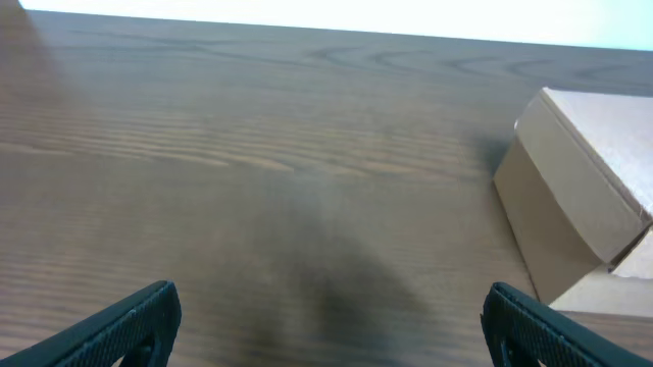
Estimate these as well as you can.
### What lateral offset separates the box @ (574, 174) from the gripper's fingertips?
153 millimetres to the right.

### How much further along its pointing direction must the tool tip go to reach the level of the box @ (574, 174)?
About 115 millimetres, forward only.

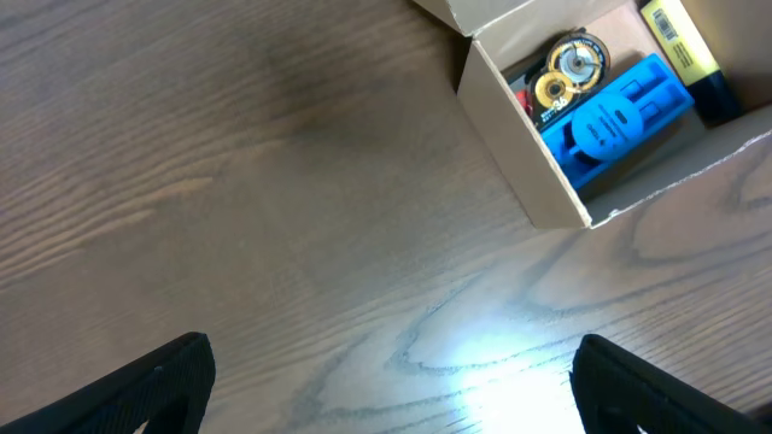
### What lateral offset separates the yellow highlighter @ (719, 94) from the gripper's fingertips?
259 millimetres to the right.

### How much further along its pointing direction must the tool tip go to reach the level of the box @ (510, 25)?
About 208 millimetres, forward only.

